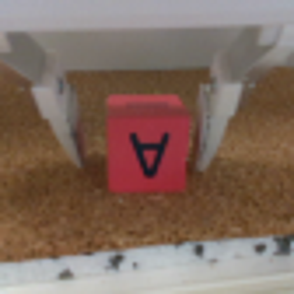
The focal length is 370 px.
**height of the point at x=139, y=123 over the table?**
3.3 cm

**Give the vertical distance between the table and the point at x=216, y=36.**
3.3 cm

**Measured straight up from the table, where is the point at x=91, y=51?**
1.8 cm

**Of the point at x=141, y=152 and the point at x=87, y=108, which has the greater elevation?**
The point at x=141, y=152

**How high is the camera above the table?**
8.3 cm

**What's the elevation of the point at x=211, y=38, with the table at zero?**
3.1 cm

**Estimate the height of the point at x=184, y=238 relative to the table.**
0.0 cm

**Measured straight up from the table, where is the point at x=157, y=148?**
2.2 cm

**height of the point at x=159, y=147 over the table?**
2.2 cm

